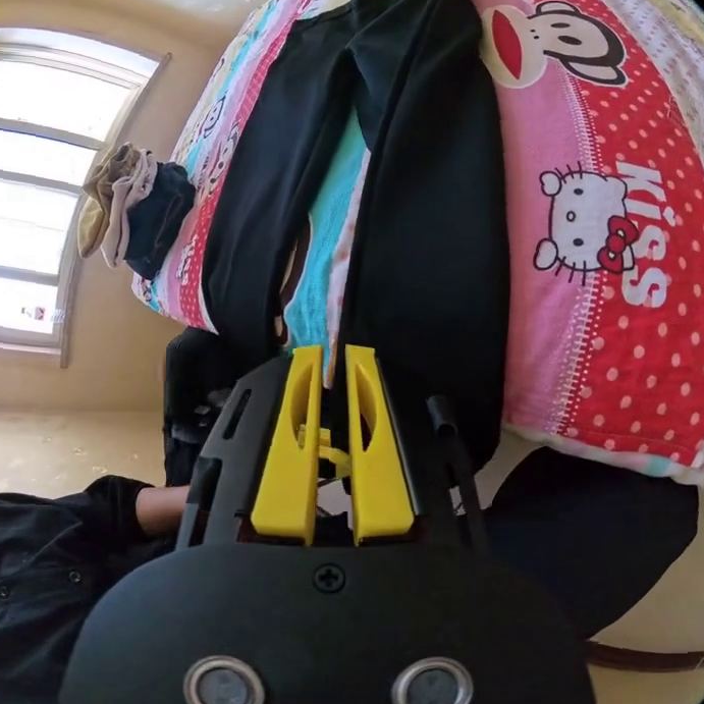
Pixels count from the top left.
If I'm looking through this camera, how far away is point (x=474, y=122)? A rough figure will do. 16 centimetres.
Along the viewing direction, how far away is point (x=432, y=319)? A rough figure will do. 17 centimetres.
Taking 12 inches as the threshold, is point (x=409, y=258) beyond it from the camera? No.
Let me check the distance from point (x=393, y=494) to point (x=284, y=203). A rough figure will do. 30 centimetres.
